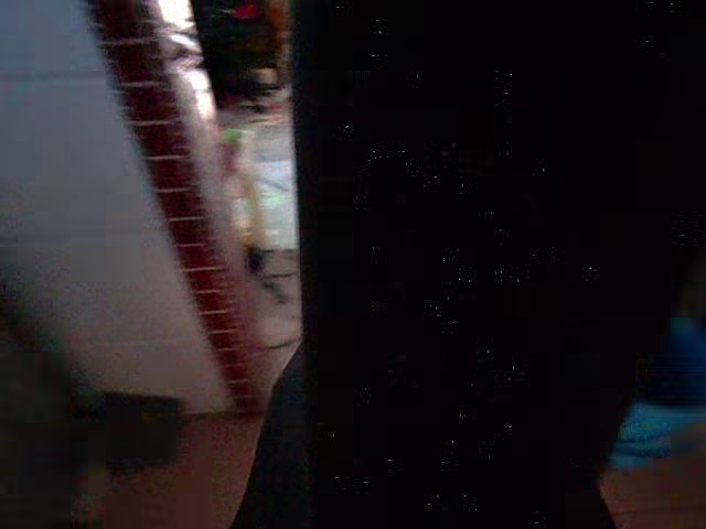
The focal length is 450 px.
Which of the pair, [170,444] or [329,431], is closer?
[329,431]

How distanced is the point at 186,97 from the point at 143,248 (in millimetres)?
242

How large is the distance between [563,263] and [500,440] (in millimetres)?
22

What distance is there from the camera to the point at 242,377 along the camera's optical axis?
84.0cm

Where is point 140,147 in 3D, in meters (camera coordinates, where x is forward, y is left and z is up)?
(0.571, 0.273, 0.143)

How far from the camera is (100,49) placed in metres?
0.51

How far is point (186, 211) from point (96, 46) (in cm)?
22.1

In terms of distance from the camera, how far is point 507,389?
0.05 meters

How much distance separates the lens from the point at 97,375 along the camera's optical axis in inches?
32.69

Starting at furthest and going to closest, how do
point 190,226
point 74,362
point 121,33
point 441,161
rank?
point 74,362 > point 190,226 > point 121,33 > point 441,161

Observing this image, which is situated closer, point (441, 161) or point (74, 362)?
point (441, 161)

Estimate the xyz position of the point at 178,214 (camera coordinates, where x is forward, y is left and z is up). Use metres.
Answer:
(0.631, 0.248, 0.062)

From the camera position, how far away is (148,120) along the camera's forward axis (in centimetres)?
55.1

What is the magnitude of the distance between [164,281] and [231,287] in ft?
0.34

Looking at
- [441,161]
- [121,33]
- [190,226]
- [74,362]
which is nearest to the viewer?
[441,161]

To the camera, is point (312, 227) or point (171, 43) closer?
point (312, 227)

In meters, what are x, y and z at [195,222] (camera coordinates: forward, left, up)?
(0.640, 0.225, 0.052)

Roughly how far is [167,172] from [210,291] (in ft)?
0.69

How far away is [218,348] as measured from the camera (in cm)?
79.5

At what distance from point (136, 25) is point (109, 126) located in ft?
0.43

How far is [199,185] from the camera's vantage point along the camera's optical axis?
60.6cm

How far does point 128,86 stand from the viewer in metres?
0.53

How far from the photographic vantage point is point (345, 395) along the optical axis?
0.160ft
